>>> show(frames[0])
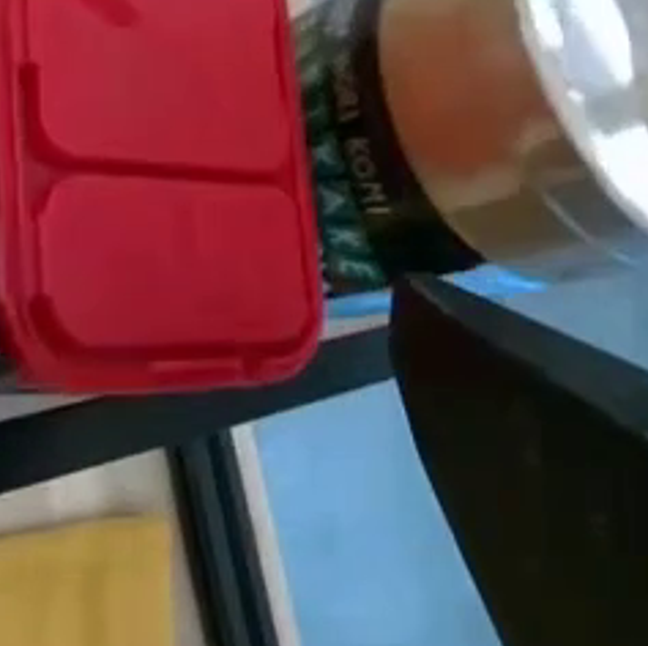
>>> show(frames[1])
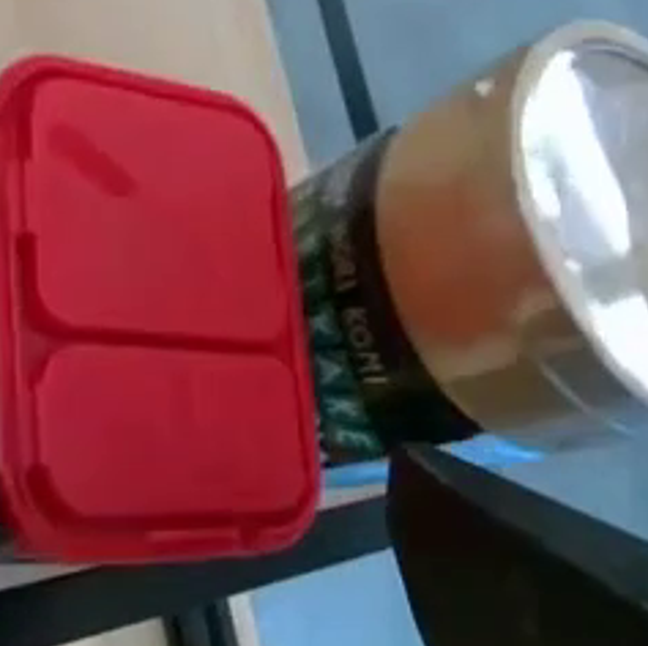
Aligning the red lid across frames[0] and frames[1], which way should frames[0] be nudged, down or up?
down
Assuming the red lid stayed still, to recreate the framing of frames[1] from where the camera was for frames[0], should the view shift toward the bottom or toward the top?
toward the top
